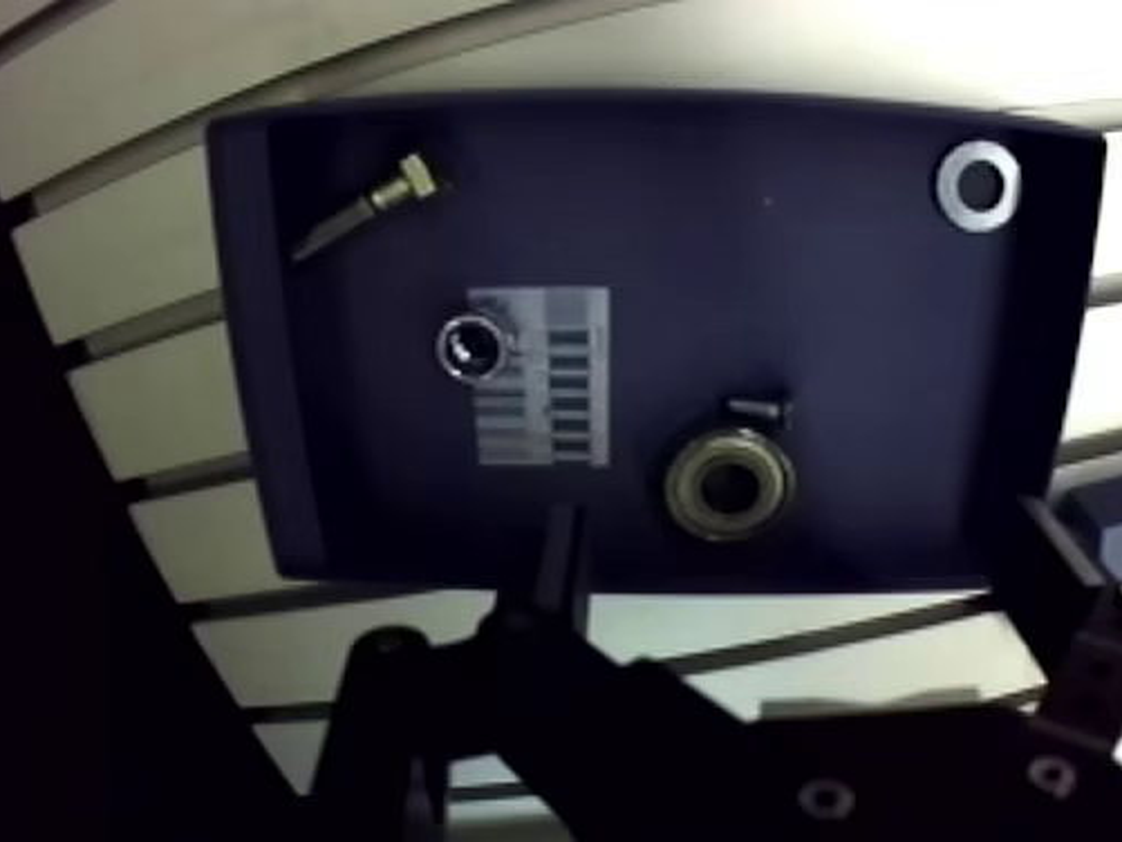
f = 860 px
Operator: Comparing the washer @ (970, 153) with the dark shallow tray @ (735, 207), is it an error to call the washer @ (970, 153) the larger one? Format: JSON
Robot: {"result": "yes"}
Operator: The dark shallow tray @ (735, 207) is bigger than the washer @ (970, 153) in real life: false or true? Format: JSON
Robot: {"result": "true"}
Operator: The washer @ (970, 153) sits toward which compass direction, west or east, if this photo was taken with the camera level and looking south? Format: JSON
Robot: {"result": "west"}
